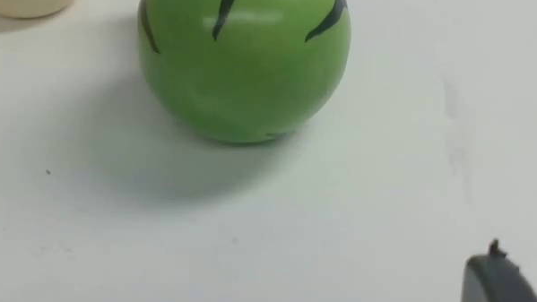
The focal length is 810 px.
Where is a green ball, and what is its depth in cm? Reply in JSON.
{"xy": [245, 20], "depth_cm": 25.6}
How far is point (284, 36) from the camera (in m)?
0.26
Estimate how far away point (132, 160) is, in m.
0.30
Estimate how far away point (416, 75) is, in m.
0.33
